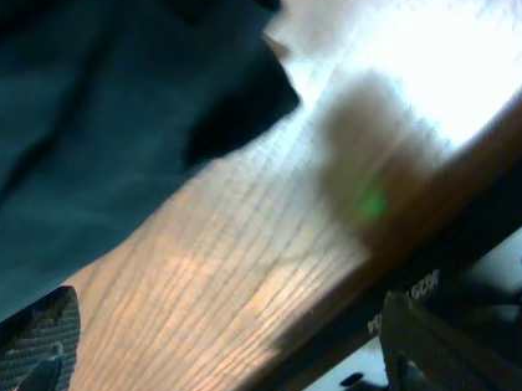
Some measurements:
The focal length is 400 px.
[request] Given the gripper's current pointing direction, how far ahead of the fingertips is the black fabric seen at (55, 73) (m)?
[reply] 0.076
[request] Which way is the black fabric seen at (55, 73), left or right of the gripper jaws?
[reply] left
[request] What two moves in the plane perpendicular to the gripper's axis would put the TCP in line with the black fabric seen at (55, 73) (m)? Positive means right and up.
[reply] [-0.064, 0.043]
